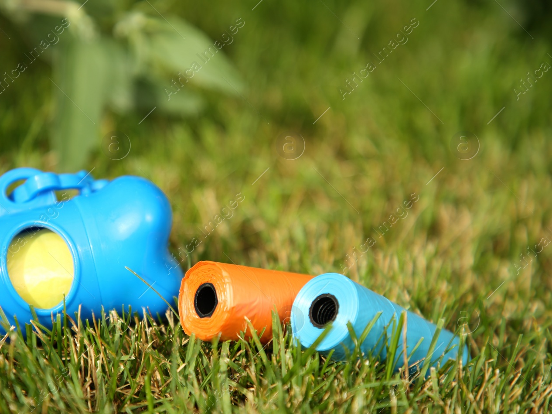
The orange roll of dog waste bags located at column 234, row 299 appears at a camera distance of 24.6 centimeters.
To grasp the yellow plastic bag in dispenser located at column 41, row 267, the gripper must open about 2.4 centimeters.
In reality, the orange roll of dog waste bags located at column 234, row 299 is 2.1 centimeters wide.
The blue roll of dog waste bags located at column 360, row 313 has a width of 2.0 centimeters.
